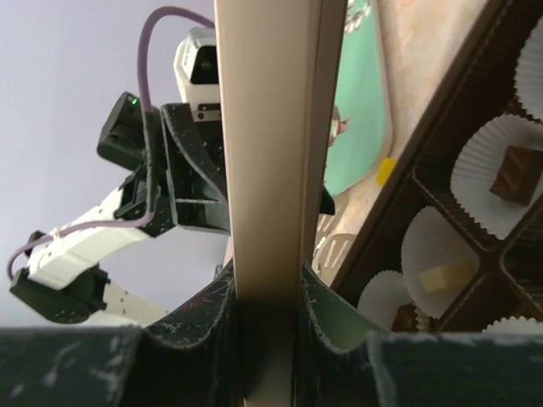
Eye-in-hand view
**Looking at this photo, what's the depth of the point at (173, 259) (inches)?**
Estimated at 40.7 inches.

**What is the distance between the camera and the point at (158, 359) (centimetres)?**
I'd estimate 4.2 centimetres.

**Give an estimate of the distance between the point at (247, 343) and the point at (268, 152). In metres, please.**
I get 0.058 metres.

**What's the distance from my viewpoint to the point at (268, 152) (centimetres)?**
Looks like 7.3 centimetres.

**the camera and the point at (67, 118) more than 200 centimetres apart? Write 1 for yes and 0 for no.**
0

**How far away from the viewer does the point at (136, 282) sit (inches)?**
Around 40.2 inches.

